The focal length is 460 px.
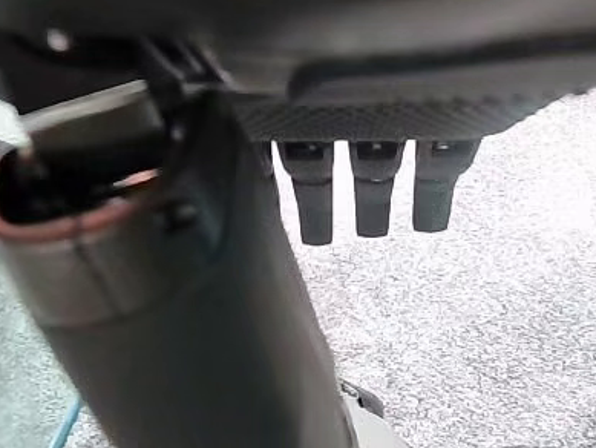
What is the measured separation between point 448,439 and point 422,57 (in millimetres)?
576

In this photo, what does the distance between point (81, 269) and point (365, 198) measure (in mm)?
99

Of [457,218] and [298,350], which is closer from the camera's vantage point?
[298,350]

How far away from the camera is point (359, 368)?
0.549m

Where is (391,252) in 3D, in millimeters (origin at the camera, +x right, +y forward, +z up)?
(120, 578, -36)

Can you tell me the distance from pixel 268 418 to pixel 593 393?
0.623m

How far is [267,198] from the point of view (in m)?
0.065

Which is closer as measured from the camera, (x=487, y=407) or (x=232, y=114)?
(x=232, y=114)

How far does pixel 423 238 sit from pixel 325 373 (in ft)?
1.734

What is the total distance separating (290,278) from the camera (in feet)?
0.222

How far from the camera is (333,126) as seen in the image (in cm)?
7.9

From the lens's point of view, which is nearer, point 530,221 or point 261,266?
point 261,266

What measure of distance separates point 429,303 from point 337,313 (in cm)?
11.7

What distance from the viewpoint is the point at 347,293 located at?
22.39 inches

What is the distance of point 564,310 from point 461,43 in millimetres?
611

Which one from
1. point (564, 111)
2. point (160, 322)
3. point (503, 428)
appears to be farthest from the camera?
point (564, 111)

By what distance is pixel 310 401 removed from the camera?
0.235 ft

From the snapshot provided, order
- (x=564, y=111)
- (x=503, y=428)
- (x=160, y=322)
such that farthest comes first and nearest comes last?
(x=564, y=111) > (x=503, y=428) > (x=160, y=322)

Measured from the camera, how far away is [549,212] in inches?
23.02

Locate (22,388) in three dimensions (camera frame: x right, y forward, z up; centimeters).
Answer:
(-32.6, 55.7, -19.6)

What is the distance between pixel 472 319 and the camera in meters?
0.556

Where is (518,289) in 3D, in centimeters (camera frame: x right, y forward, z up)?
(28.2, 56.3, -8.2)

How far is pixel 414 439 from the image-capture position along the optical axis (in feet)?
1.731
